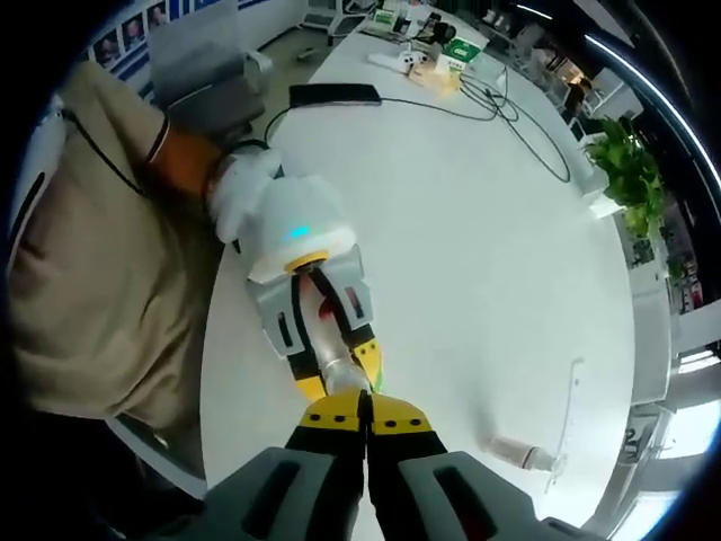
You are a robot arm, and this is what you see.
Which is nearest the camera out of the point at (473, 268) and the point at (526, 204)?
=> the point at (473, 268)
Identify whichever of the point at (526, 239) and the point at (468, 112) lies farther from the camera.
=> the point at (468, 112)
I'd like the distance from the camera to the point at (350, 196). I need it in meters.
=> ~0.276m
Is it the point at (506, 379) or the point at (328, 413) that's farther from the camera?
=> the point at (506, 379)
